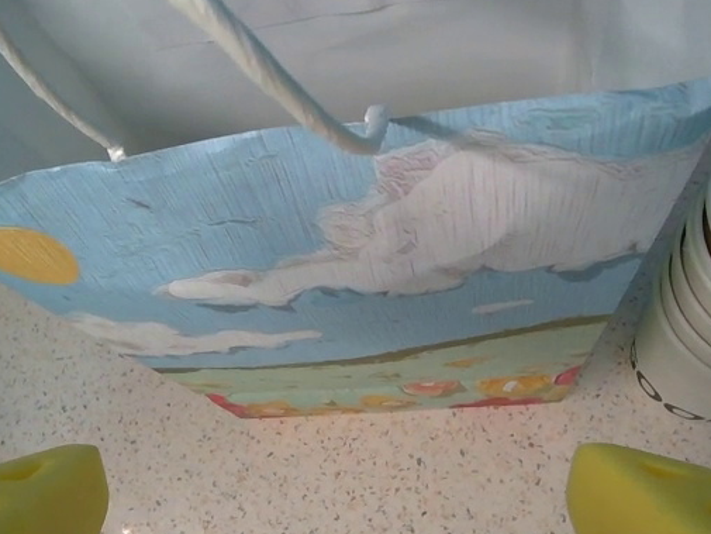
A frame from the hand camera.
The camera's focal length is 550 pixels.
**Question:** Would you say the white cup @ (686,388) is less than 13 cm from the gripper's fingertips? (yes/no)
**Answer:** no

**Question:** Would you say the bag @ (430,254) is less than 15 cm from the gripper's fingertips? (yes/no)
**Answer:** yes

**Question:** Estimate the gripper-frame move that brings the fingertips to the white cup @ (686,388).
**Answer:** right: 16.7 cm, down: 9.2 cm and forward: 13.7 cm

